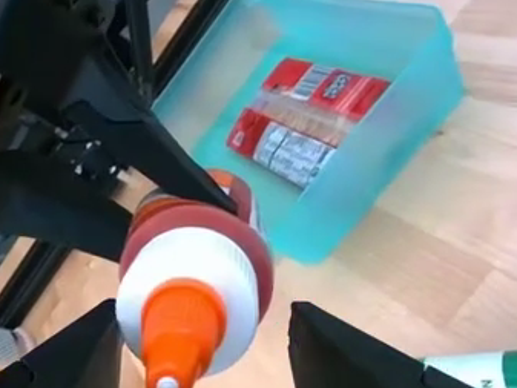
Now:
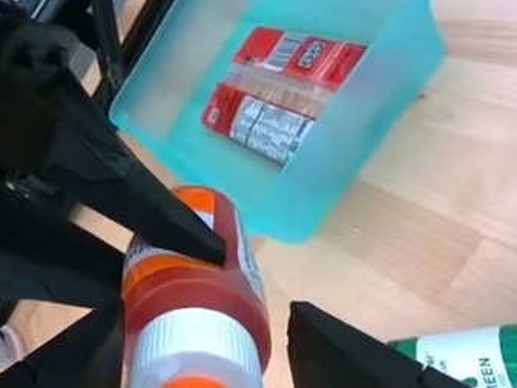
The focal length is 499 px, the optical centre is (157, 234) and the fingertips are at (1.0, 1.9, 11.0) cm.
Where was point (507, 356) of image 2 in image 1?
[508, 380]
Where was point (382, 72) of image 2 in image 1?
[404, 106]
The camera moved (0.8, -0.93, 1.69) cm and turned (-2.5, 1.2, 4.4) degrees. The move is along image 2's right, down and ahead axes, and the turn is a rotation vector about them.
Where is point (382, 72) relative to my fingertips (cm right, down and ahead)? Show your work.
Match in image 1: (404, 106)
Lens distortion: small
With the camera's turn undone = (404, 106) rotated by (2.5, -1.2, -4.4) degrees = (383, 66)
Shift in y = 66 − 72 = -6 px, too small to triangulate
Depth by eye ≈ 30.1 cm
Right of the camera ≈ 13.7 cm
Down from the camera ≈ -9.9 cm
Offset = (right, down, depth) − fingertips = (13.7, -9.9, 30.1) − (1.0, 1.9, 11.0) = (12.7, -11.8, 19.1) cm
Is that point where the fingertips would close? no
